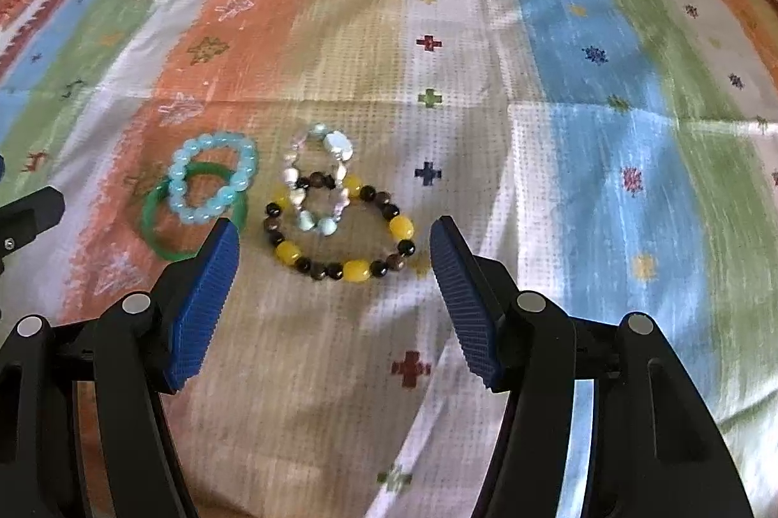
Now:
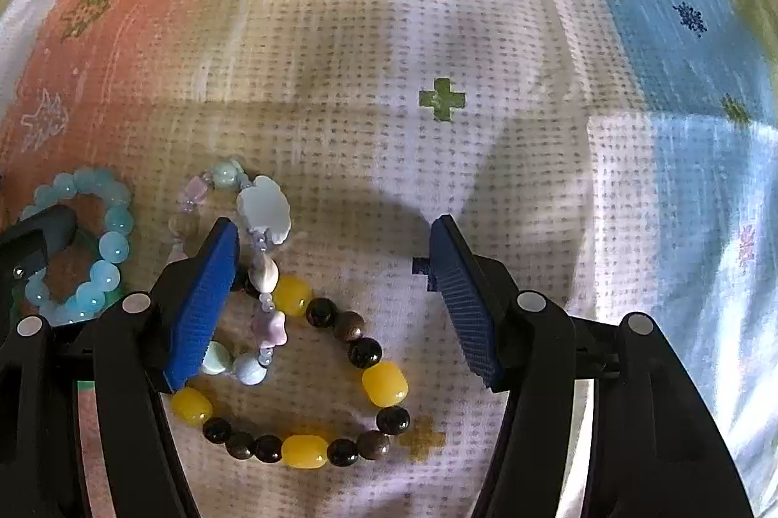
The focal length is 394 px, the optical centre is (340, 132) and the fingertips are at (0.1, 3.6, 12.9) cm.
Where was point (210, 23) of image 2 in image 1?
[304, 60]
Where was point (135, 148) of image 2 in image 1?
[257, 123]
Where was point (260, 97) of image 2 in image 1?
[335, 98]
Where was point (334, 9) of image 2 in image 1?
[374, 56]
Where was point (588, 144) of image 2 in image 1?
[508, 117]
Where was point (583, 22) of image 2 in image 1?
[514, 61]
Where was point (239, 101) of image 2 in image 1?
[323, 100]
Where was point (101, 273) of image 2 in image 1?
[225, 193]
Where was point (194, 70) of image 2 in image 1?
[296, 84]
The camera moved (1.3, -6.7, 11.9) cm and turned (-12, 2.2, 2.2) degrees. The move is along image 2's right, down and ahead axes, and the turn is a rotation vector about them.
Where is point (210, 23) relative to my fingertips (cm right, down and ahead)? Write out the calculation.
In image 1: (304, 60)
Lens distortion: too large to triangulate
Depth by eye ~ 16.2 cm
Right of the camera ~ -5.8 cm
Down from the camera ~ -4.8 cm
Offset = (right, down, depth) - fingertips = (-5.8, -4.8, 16.2) - (0.1, 3.6, 12.9) = (-5.9, -8.4, 3.3) cm
Between the fingers? no
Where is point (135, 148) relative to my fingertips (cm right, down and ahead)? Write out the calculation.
In image 1: (257, 123)
Lens distortion: significant, but it mostly cancels in the depth
With the camera's turn undone = (257, 123) rotated by (12, -2.2, -2.2) degrees = (237, 42)
Parallax in y = 42 - 148 = -106 px
Pixels from centre = 42 - 132 = -90 px
Depth = (focal length * move down - pixels from centre * move ahead) / parallax = (394 * (-6.7) - (-90) * 11.9) / (-106) = (-2639.8 - (-1071)) / (-106) = -1568.8 / (-106) = 14.8 cm
Right of the camera ~ -8.6 cm
Down from the camera ~ 0.7 cm
Offset = (right, down, depth) - fingertips = (-8.6, 0.7, 14.8) - (0.1, 3.6, 12.9) = (-8.7, -2.9, 1.9) cm
Between the fingers? no
